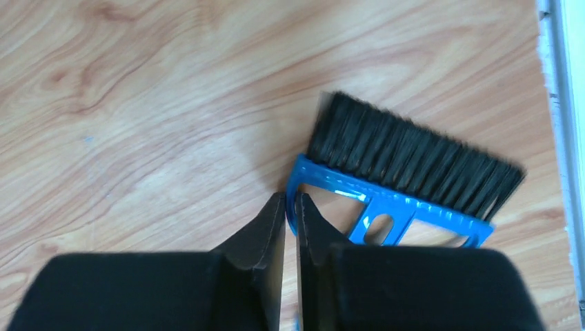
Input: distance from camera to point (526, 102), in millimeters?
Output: Around 125 millimeters.
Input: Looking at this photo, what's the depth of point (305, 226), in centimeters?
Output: About 9.7 centimeters.
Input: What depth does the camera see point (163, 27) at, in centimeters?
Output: 11.1 centimeters from the camera.
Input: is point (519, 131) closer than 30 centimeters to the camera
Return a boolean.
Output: true
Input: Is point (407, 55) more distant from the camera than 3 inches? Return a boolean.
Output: true
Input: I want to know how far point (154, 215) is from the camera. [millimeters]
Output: Its depth is about 156 millimeters.
